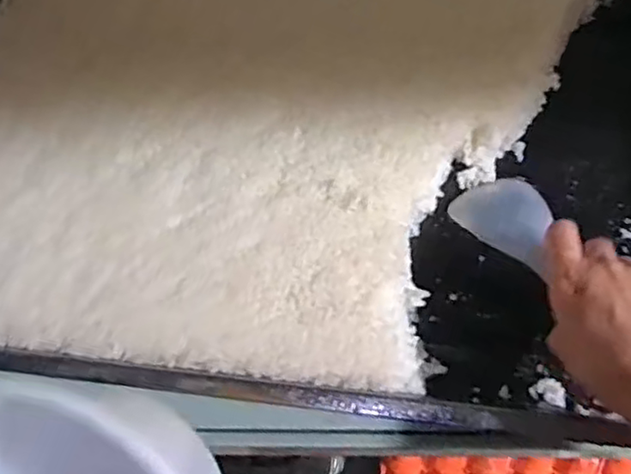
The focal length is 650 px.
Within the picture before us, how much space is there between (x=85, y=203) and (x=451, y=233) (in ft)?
0.849

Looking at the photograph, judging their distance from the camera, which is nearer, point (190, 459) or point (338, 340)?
point (190, 459)

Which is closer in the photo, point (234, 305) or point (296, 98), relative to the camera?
point (234, 305)

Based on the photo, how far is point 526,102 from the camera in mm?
480

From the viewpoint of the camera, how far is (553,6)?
49.5cm

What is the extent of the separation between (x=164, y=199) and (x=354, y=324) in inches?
6.29

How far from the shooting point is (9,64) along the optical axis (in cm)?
53.1

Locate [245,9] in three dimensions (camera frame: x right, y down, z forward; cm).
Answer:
(-5.4, -18.7, 53.1)

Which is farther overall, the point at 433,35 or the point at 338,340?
the point at 433,35

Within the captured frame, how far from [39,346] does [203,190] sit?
141 mm

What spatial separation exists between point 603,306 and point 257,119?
0.273 metres

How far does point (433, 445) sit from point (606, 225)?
203mm

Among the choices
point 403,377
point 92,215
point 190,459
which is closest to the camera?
point 190,459

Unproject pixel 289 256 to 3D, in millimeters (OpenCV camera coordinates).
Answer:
(-15, 11, 438)

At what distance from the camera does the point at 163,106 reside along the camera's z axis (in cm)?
49.8

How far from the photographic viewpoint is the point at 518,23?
495mm

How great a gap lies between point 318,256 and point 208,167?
0.345ft

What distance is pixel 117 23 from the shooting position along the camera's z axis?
0.532 m

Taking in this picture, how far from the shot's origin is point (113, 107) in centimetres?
50.4

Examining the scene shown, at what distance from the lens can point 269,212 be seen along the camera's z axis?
449 millimetres

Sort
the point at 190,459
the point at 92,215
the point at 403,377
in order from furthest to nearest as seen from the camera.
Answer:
1. the point at 92,215
2. the point at 403,377
3. the point at 190,459

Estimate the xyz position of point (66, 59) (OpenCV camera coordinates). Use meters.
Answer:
(-0.190, -0.140, 0.527)

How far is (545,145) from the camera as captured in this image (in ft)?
1.663
